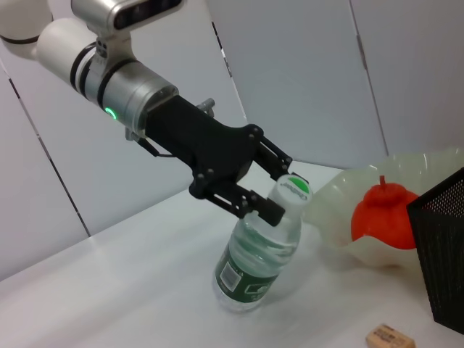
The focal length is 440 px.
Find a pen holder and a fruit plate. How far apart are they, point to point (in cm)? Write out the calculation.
Pen holder: pixel (436, 213), depth ≈ 31.4 cm
Fruit plate: pixel (417, 172), depth ≈ 56.0 cm
Difference across the image ≈ 9.3 cm
Depth difference = 56.0 - 31.4 = 24.6 cm
Straight-line distance = sqrt(difference across the image^2 + depth difference^2) = sqrt(9.3^2 + 24.6^2) = 26.3 cm
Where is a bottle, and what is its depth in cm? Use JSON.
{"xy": [259, 249], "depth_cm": 38.6}
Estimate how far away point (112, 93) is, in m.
0.368
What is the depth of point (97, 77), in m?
0.370
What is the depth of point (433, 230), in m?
0.323
